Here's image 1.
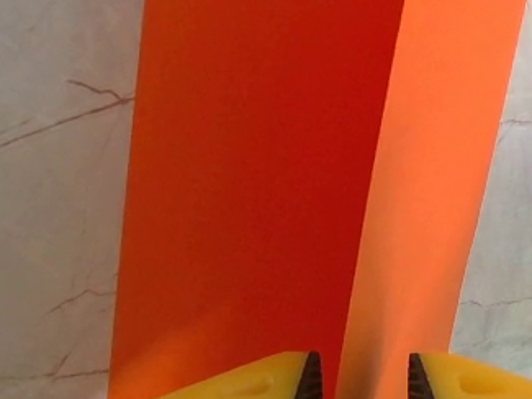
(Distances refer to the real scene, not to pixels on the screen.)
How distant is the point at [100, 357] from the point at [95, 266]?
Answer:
15 mm.
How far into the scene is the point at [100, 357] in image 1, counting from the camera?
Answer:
101 mm.
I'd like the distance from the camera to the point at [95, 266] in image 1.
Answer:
96 mm.
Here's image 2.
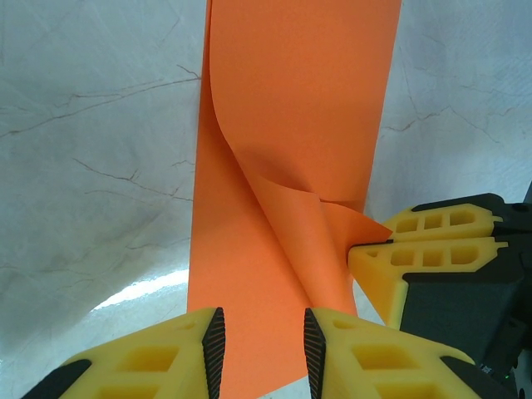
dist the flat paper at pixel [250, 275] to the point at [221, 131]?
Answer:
60 mm.
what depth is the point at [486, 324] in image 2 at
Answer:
122 mm.
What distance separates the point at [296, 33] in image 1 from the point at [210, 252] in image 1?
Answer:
35 mm.
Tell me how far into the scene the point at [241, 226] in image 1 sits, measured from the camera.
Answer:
99 mm.
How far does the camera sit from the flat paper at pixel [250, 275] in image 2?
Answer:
135 mm.
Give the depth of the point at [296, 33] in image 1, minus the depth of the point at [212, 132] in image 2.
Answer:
-23 mm.
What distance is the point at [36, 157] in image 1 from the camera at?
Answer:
85 mm.
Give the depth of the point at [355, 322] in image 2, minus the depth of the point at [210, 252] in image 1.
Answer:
-23 mm.
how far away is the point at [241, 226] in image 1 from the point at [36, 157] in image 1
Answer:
30 mm.
